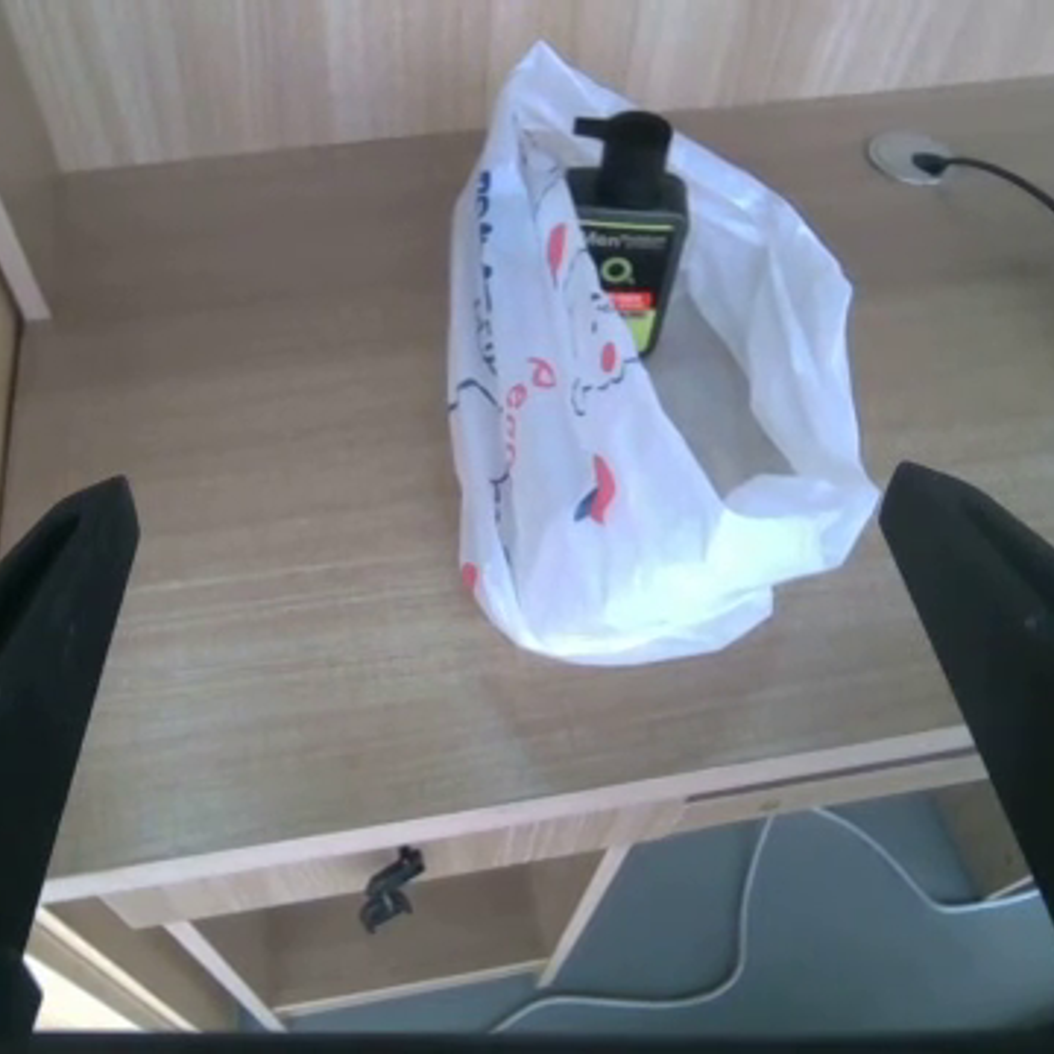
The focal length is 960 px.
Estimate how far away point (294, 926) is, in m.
0.882
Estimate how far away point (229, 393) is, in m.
0.520
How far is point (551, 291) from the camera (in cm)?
40.6
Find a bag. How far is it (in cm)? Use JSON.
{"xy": [651, 411], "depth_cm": 33.6}
